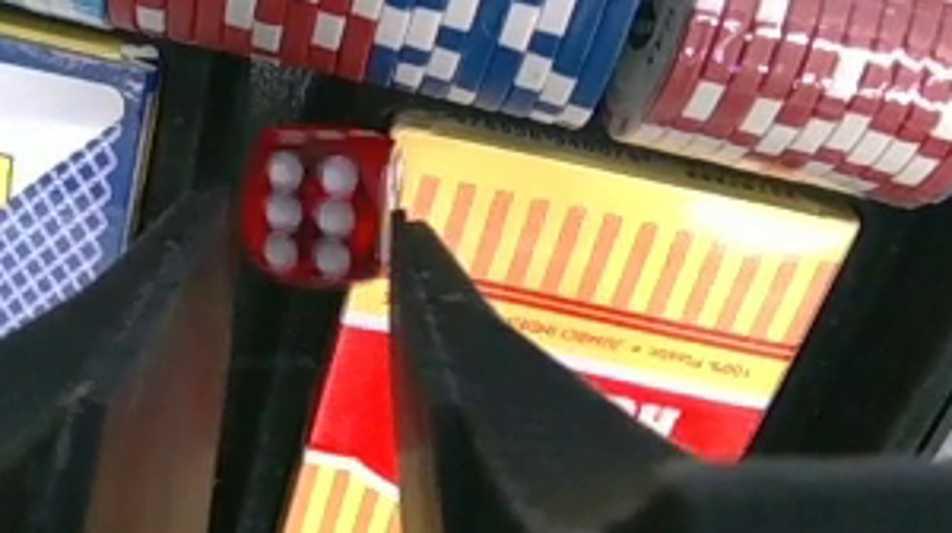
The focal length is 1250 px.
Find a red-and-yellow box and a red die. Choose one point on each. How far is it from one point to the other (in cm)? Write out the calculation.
Red-and-yellow box: at (671, 280), depth: about 17.2 cm
Red die: at (318, 185), depth: about 15.3 cm
Gap in the image plane: about 5.1 cm
Depth gap = 17.2 - 15.3 = 1.9 cm
Straight-line distance = sqrt(gap in the image plane^2 + depth gap^2) = sqrt(5.1^2 + 1.9^2) = 5.4 cm
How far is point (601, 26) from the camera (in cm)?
13.5
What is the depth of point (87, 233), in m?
0.175
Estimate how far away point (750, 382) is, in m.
0.179
